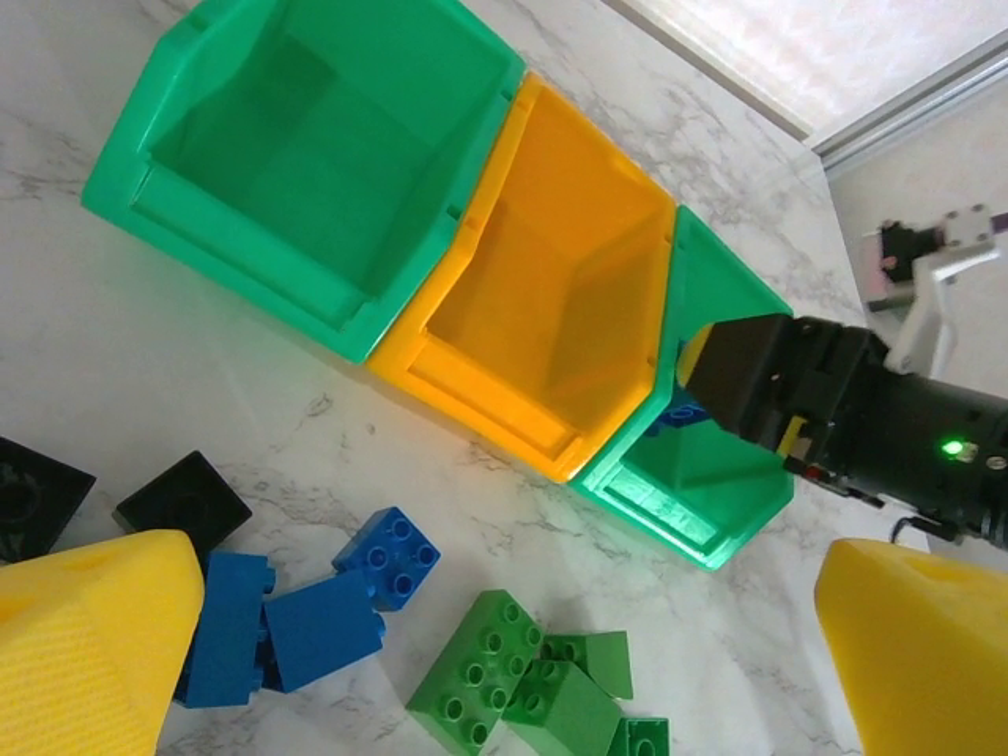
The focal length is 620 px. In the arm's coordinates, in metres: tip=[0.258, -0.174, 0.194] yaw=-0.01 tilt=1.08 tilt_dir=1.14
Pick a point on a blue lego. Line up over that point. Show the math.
Blue lego: at (389, 550)
Where the gripper would land: (232, 607)
Error right in the picture ~ 0.062 m
Error up in the picture ~ 0.027 m
Picture right, in the arm's axes = (cos(yaw), sin(yaw)) = (cos(-0.01), sin(-0.01)) = (1.000, -0.010)
Picture up, in the arm's axes = (-sin(yaw), cos(yaw)) = (0.010, 1.000)
Move = error right * picture right + error up * picture up = 0.062 * (1.000, -0.010) + 0.027 * (0.010, 1.000) = (0.062, 0.026) m
Target = tip + move = (0.258, -0.174) + (0.062, 0.026) = (0.320, -0.148) m
Distance to move = sqrt(0.062**2 + 0.026**2) = 0.067 m
Already lined up (within 0.02 m)? 0.067 >= 0.02, so no
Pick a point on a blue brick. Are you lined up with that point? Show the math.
Blue brick: at (222, 673)
Where the gripper would land: (232, 607)
Error right in the picture ~ 0.001 m
Error up in the picture ~ -0.020 m
Picture right, in the arm's axes = (cos(yaw), sin(yaw)) = (cos(-0.01), sin(-0.01)) = (1.000, -0.010)
Picture up, in the arm's axes = (-sin(yaw), cos(yaw)) = (0.010, 1.000)
Move = error right * picture right + error up * picture up = 0.001 * (1.000, -0.010) + (-0.020) * (0.010, 1.000) = (0.001, -0.020) m
Target = tip + move = (0.258, -0.174) + (0.001, -0.020) = (0.259, -0.194) m
Distance to move = sqrt(0.001**2 + (-0.020)**2) = 0.02002 m
Lined up (within 0.02 m)? 0.02002 >= 0.02, so no
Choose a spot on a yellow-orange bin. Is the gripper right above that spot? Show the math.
Yellow-orange bin: at (529, 331)
Where the gripper would land: (232, 607)
Error right in the picture ~ 0.148 m
Error up in the picture ~ 0.165 m
Picture right, in the arm's axes = (cos(yaw), sin(yaw)) = (cos(-0.01), sin(-0.01)) = (1.000, -0.010)
Picture up, in the arm's axes = (-sin(yaw), cos(yaw)) = (0.010, 1.000)
Move = error right * picture right + error up * picture up = 0.148 * (1.000, -0.010) + 0.165 * (0.010, 1.000) = (0.150, 0.164) m
Target = tip + move = (0.258, -0.174) + (0.150, 0.164) = (0.408, -0.010) m
Distance to move = sqrt(0.150**2 + 0.164**2) = 0.222 m
Lined up (within 0.02 m)? 0.222 >= 0.02, so no
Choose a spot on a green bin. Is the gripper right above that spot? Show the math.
Green bin: at (300, 145)
Where the gripper would land: (232, 607)
Error right in the picture ~ -0.002 m
Error up in the picture ~ 0.224 m
Picture right, in the arm's axes = (cos(yaw), sin(yaw)) = (cos(-0.01), sin(-0.01)) = (1.000, -0.010)
Picture up, in the arm's axes = (-sin(yaw), cos(yaw)) = (0.010, 1.000)
Move = error right * picture right + error up * picture up = -0.002 * (1.000, -0.010) + 0.224 * (0.010, 1.000) = (0.000, 0.224) m
Target = tip + move = (0.258, -0.174) + (0.000, 0.224) = (0.258, 0.050) m
Distance to move = sqrt(0.000**2 + 0.224**2) = 0.224 m
Lined up (within 0.02 m)? 0.224 >= 0.02, so no
